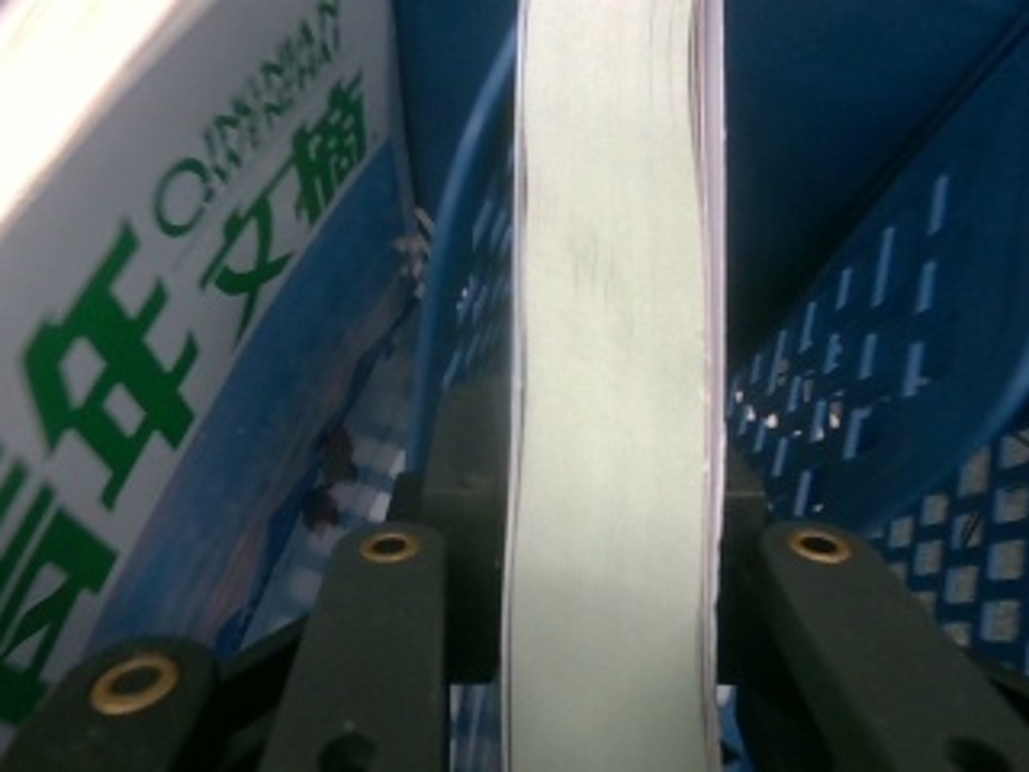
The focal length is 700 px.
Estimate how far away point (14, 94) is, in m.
0.10
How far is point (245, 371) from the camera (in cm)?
18.0
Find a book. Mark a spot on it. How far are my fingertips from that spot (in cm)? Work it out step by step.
Where the fingertips would meet: pixel (552, 427), depth: about 11.2 cm
Book: pixel (619, 368), depth: about 7.1 cm
Forward = object depth - fingertip depth = 7.1 - 11.2 = -4.1 cm
Right of the fingertips: about 0.3 cm
Down from the fingertips: about -0.8 cm
Straight-line distance = sqrt(forward^2 + right^2 + down^2) = sqrt((-4.1)^2 + 0.3^2 + (-0.8)^2) = 4.2 cm
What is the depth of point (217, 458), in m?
0.18
